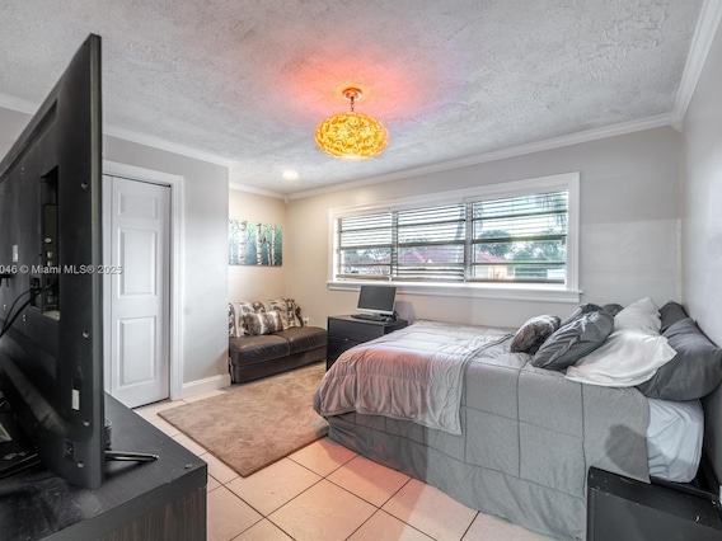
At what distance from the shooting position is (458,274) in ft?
12.5

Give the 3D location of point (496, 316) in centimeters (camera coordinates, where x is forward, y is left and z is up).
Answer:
(344, -135, -46)

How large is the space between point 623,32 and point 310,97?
178 centimetres

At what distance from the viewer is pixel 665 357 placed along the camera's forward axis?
151 cm

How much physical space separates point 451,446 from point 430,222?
2599mm

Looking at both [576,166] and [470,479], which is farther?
[576,166]

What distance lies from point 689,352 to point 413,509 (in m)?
1.53

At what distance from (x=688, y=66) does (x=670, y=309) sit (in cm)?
155

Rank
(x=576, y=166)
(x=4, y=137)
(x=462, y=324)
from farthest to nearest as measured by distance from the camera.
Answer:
(x=462, y=324), (x=576, y=166), (x=4, y=137)

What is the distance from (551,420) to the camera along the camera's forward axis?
5.66ft

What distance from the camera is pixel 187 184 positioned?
11.4ft

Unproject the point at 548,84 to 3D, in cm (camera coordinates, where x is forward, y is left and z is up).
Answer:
(221, -120, 120)

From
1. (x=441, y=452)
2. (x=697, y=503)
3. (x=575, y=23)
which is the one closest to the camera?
(x=697, y=503)

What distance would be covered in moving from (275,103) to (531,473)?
276 cm

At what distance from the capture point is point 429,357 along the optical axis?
7.16 ft

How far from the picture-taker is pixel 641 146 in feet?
9.02

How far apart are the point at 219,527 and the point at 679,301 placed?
134 inches

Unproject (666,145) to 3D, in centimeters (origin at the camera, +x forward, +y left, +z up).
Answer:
(265, -237, 97)

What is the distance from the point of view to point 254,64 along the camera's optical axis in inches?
79.0

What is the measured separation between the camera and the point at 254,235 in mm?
4894

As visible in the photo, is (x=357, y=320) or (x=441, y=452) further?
(x=357, y=320)

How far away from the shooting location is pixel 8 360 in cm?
107

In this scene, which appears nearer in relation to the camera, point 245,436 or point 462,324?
point 245,436
